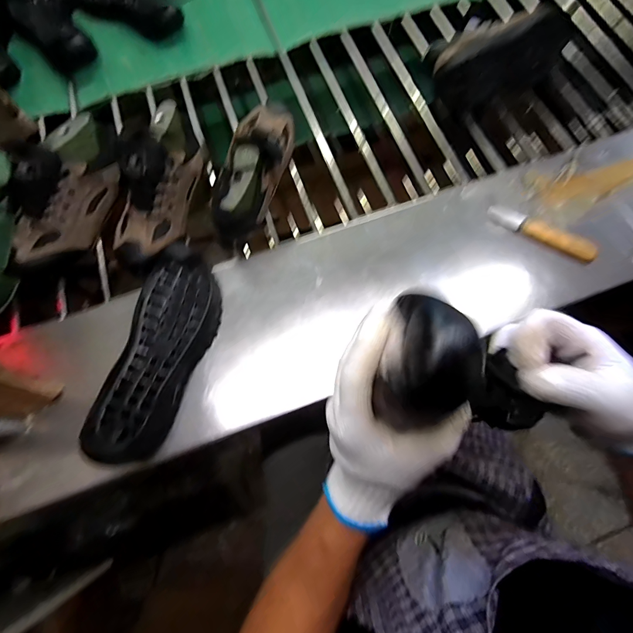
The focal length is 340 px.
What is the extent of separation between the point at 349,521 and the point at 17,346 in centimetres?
51.1

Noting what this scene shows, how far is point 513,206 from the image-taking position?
531 mm

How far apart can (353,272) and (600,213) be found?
0.404m

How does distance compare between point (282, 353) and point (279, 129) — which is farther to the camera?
point (279, 129)

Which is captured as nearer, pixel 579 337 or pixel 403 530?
pixel 579 337

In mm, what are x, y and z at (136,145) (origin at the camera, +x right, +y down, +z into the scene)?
(-249, -237, 471)

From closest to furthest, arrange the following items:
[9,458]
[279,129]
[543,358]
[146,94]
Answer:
[543,358] → [9,458] → [279,129] → [146,94]

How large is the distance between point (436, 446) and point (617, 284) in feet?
1.543

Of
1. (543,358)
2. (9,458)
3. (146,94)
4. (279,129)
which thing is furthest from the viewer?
(146,94)

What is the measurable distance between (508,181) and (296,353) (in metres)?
0.431

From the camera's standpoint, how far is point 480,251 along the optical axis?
1.702 ft

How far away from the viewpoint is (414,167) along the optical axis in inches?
24.05

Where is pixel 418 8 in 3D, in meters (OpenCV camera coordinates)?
(0.221, -0.667, 0.738)

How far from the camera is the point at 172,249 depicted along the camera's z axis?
1.500 feet

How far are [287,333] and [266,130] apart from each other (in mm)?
331

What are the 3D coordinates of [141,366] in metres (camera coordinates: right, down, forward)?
(-0.226, 0.065, 0.440)

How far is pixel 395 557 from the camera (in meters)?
0.346

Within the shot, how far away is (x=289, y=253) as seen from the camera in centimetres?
51.2

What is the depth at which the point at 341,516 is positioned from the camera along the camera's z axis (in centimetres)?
29.7

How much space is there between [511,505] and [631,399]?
0.307 m

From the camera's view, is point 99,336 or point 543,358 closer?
point 543,358

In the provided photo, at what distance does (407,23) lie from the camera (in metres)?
0.726

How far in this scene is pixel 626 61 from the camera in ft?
2.226
